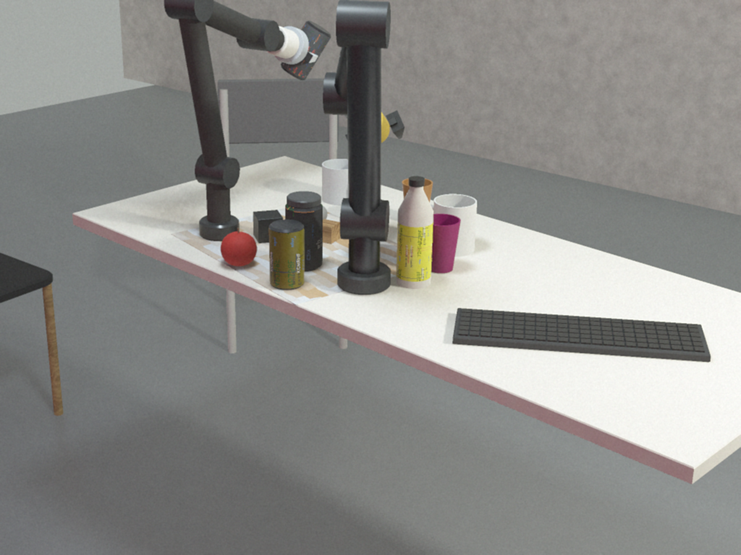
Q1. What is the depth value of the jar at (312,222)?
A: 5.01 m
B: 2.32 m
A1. B

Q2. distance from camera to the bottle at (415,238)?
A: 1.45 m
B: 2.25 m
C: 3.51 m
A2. B

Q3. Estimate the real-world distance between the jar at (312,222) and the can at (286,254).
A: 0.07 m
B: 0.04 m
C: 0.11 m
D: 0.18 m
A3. C

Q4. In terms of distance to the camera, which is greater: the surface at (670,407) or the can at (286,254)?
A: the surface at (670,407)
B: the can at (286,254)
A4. B

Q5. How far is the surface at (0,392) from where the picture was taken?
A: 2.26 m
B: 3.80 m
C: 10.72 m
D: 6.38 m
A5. B

